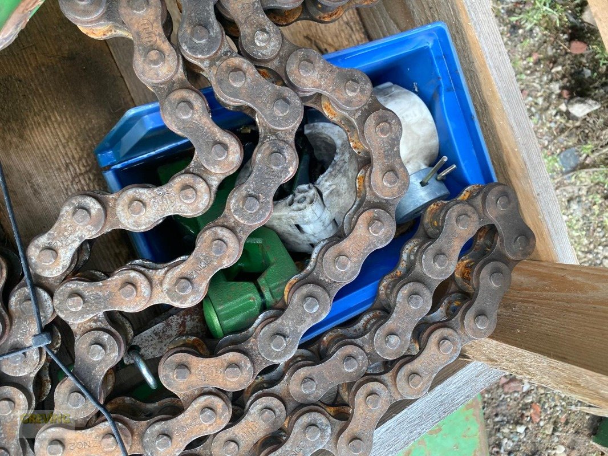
Q: distance between the blue plastic crate at (380,65) and the white metal part at (318,195), in inches? Format: JSON

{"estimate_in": 3.5}

Determine the distance from the green painted machine part at (244,274) to the surface at (403,80). Give it in inches. Format: JSON

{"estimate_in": 6.0}

Which one is less deep in the scene, the blue plastic crate at (380,65) or the surface at (151,36)? Format: JSON

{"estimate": "surface at (151,36)"}

How far off is the surface at (296,58) from the surface at (185,98), in inches? Format: JSON

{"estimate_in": 2.3}

Which has the larger depth value, the surface at (296,58) or the surface at (403,80)? Format: JSON

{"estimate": "surface at (403,80)"}

What distance is the green painted machine part at (244,274) from the camera at, in inches? Format: JSON

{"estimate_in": 18.0}

What distance is the white metal part at (318,195) from the camera at, in inches? Format: JSON

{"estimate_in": 17.5}

